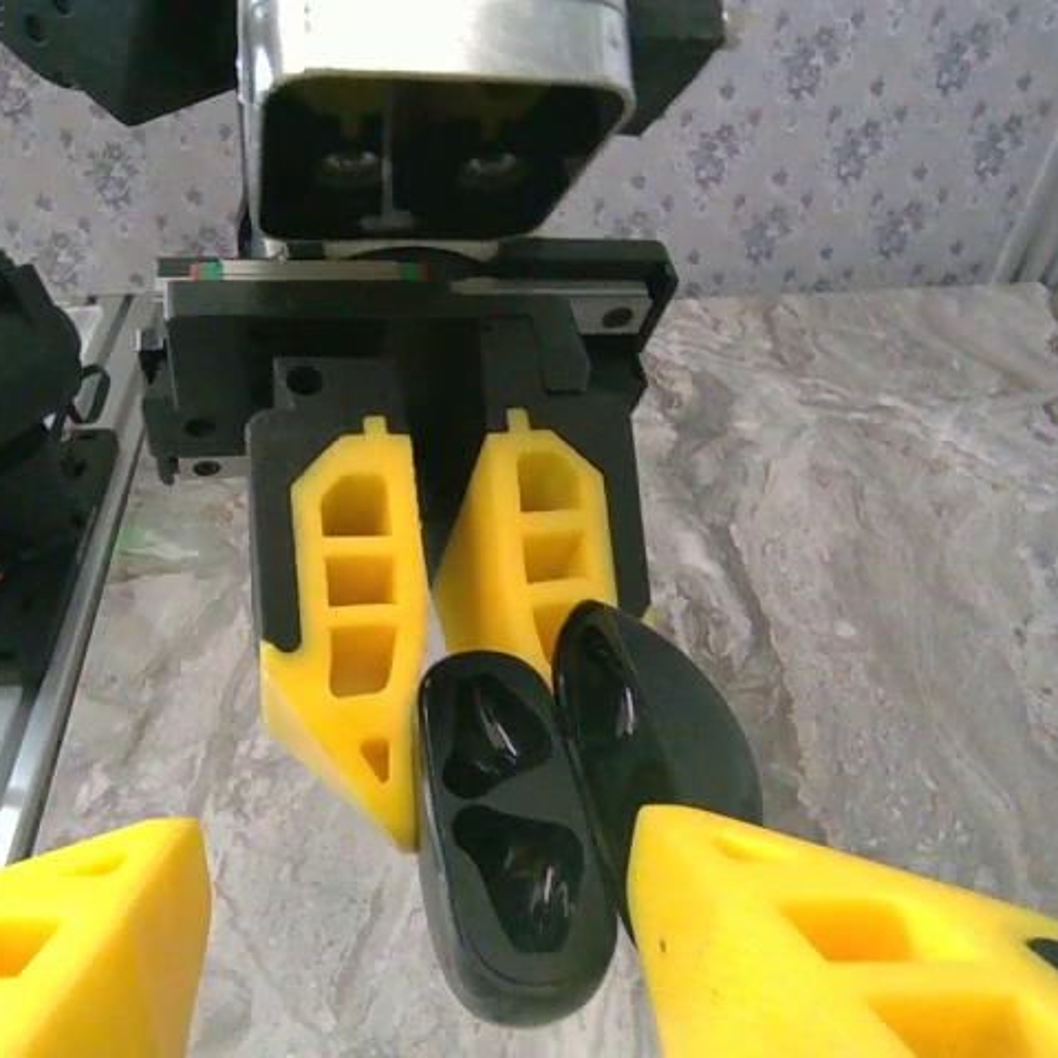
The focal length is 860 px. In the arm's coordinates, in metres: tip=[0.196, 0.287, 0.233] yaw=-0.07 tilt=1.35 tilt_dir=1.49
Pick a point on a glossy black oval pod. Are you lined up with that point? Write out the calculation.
Glossy black oval pod: pixel (521, 913)
Where the gripper would land, going straight down: (419, 923)
Gap right in the image ≈ 0.012 m
Gap up in the image ≈ 0.001 m
Image right, in the arm's axes = (cos(yaw), sin(yaw)) = (cos(-0.07), sin(-0.07)) = (0.998, -0.070)
Image up, in the arm's axes = (-sin(yaw), cos(yaw)) = (0.070, 0.998)
Move = gap right × image right + gap up × image up = 0.012 × (0.998, -0.070) + 0.001 × (0.070, 0.998) = (0.012, 0.000) m
Goal = tip + move = (0.196, 0.287) + (0.012, 0.000) = (0.208, 0.287) m
Distance to move = √(0.012² + 0.000²) = 0.012 m
Lined up (within 0.02 m)? 0.012 < 0.02, so yes
